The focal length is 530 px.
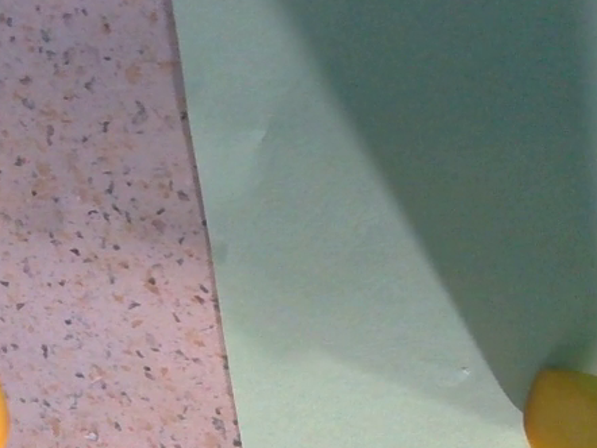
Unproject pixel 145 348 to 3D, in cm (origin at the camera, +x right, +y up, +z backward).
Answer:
(-3.8, -3.1, -12.9)

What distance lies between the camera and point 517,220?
0.296 ft

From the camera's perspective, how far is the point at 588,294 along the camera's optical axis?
0.090 meters

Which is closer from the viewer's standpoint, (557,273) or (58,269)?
(557,273)

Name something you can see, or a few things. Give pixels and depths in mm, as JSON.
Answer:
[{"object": "sheet", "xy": [404, 213], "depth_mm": 97}]

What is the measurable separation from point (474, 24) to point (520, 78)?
0.43 inches

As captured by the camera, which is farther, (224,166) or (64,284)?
(64,284)

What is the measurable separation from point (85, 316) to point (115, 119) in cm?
5.3

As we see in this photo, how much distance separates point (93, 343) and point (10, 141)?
5.6 centimetres

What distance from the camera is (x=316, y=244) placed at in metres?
0.105

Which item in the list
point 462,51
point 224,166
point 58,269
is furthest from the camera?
point 58,269

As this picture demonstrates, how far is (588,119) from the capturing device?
8.2cm

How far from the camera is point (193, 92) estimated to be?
10.4 centimetres

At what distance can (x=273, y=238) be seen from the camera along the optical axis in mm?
107

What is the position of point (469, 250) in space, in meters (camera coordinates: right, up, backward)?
(0.029, -0.005, -0.094)

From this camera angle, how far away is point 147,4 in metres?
0.102

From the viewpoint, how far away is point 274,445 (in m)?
0.123

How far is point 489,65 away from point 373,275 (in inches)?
1.66
